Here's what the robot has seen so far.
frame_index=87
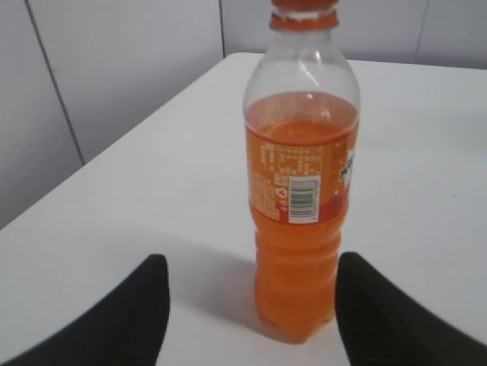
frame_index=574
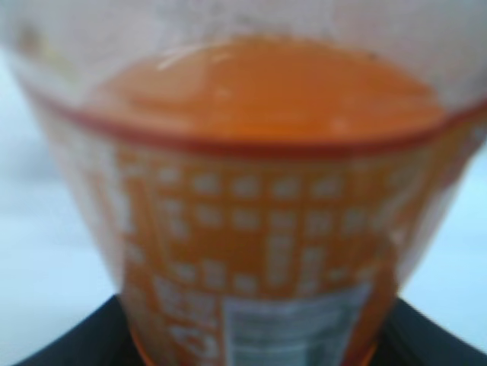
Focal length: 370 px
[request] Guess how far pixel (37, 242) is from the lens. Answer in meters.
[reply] Somewhere near 0.204 metres.
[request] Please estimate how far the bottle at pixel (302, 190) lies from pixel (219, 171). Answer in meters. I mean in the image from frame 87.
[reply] My estimate is 0.235 metres.
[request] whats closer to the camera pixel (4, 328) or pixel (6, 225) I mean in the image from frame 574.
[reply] Pixel (4, 328) is closer to the camera.
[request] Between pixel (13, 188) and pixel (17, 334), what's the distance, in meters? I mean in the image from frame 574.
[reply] Around 0.100 metres.
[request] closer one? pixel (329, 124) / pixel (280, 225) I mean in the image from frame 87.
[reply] The nearer one is pixel (329, 124).
